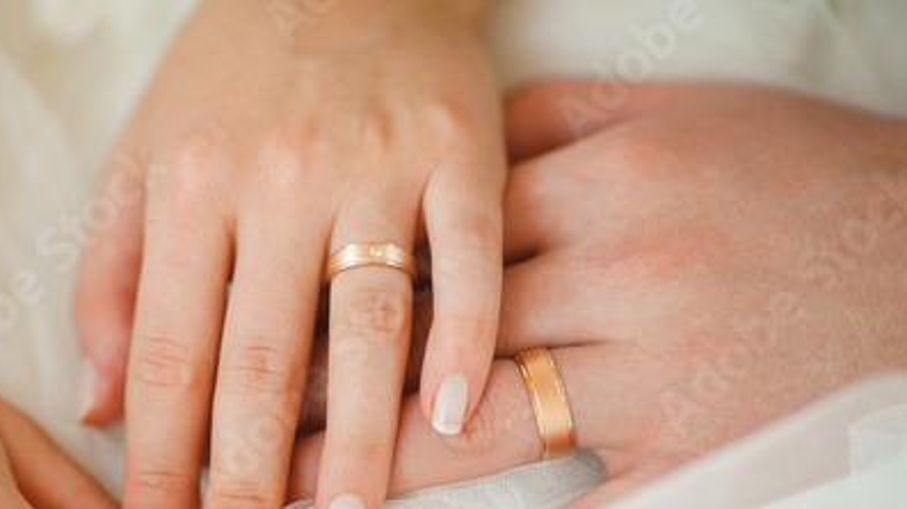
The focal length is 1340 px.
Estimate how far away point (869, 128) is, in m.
0.289
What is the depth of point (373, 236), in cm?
26.5
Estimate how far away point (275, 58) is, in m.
0.294
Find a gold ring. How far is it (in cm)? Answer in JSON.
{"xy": [549, 402], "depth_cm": 25.8}
